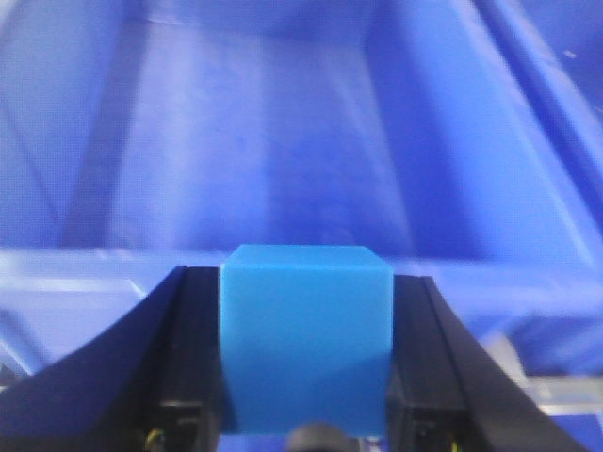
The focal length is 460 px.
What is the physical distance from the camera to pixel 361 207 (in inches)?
17.93

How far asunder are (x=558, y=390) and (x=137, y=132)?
1.414 feet

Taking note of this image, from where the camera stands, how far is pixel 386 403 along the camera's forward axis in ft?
0.30

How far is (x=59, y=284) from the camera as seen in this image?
0.19 metres

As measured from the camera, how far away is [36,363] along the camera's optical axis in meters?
0.27

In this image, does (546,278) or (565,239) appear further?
(565,239)

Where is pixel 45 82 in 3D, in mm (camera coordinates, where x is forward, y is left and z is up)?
(343, 179, 89)

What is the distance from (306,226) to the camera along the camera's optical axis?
1.414 feet

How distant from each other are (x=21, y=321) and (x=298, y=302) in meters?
0.19

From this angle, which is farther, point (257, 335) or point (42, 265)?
point (42, 265)

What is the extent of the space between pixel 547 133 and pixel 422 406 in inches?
12.50

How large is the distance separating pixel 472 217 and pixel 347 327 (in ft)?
0.94

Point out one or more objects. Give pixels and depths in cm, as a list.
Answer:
- blue block (306, 353): 9.2 cm
- blue tub (263, 179): 45.6 cm

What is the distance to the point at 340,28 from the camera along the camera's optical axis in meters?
0.60

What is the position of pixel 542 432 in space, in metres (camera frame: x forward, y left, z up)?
(0.062, -0.033, -0.030)

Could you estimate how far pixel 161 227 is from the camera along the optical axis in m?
0.40

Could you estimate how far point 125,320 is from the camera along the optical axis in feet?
0.28

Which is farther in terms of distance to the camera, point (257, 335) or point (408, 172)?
point (408, 172)
